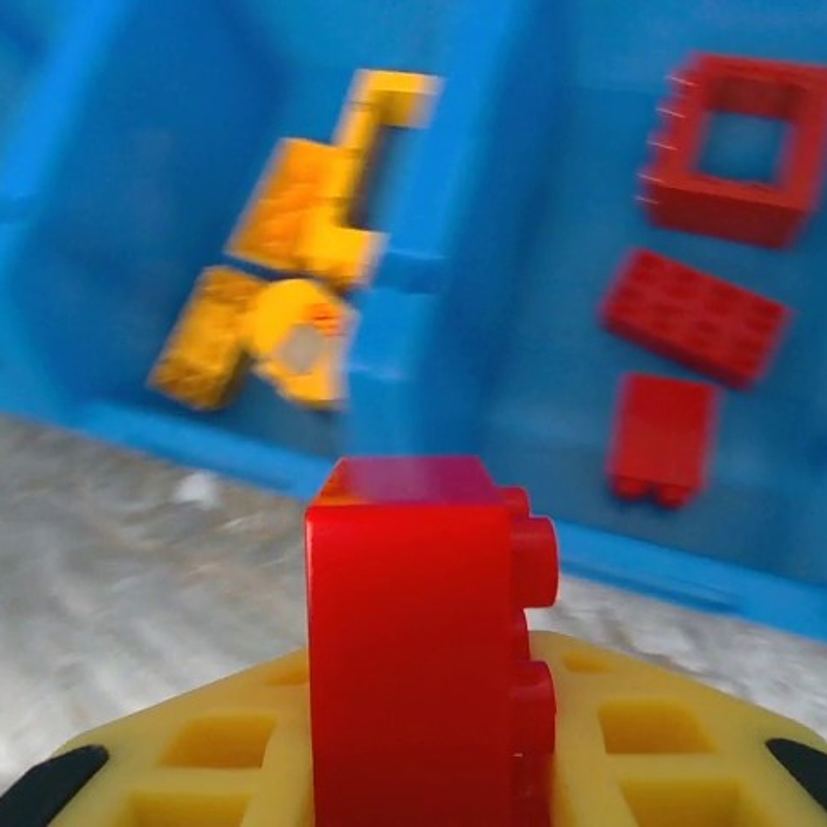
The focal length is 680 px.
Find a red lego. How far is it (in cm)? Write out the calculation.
Position in the image: (762, 214)
Endpoints: (722, 237), (758, 61)
Span in pixels = √((758 - 722)² + (237 - 61)²) = 180 px
Physical span ≈ 6.9 cm
Distance from the camera = focal length · physical span / span in pixels = 680 · 6.9 / 180 = 26.1 cm
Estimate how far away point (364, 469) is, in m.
0.080
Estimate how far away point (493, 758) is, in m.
0.062
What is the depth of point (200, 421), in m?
0.313
